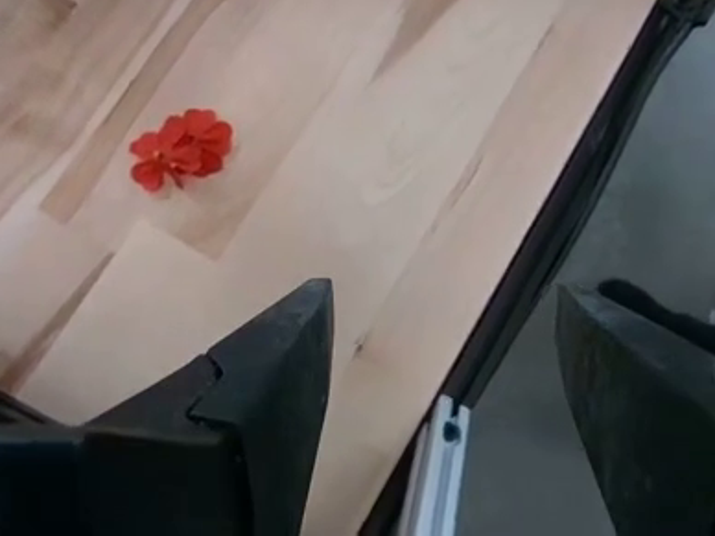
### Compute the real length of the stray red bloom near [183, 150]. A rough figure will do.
6 cm

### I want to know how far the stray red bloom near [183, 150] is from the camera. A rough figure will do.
30 cm

